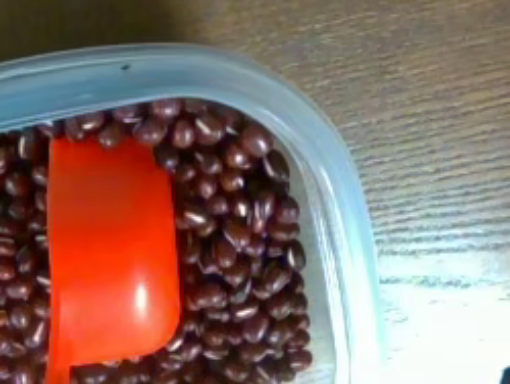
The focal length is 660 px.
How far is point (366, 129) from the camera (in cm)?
21.1
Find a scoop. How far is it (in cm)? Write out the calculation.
Position in the image: (113, 260)
Endpoints: (51, 328), (172, 333)
Size in pixels = √((172 - 51)² + (333 - 328)²) = 121 px
True size ≈ 2.8 cm
Distance from the camera = focal length · true size / size in pixels = 660 · 2.8 / 121 = 15.3 cm
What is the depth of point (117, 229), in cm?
14.7
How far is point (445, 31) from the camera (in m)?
0.205
